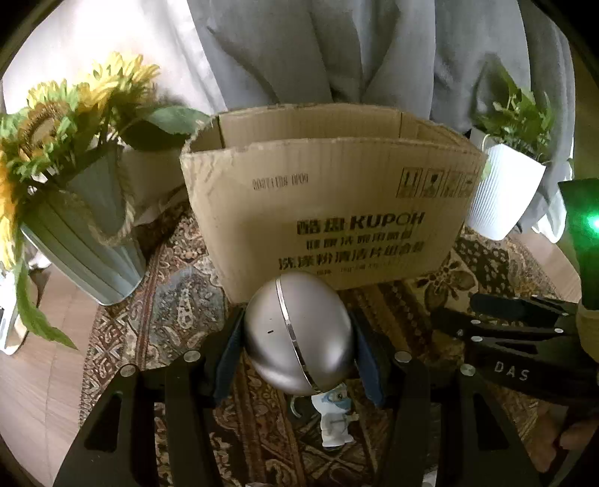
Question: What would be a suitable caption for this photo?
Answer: A gripper holds a shiny, rounded silver object in front of a cardboard box, with potted plants on either side.

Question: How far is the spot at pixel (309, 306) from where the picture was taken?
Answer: 9.8 cm

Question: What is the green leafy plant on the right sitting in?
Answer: The leafy plant is in a white pot.

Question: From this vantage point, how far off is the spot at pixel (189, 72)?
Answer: 20.1 cm

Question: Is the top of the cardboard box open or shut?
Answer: Open

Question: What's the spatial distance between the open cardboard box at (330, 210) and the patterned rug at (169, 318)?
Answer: 18.9 cm

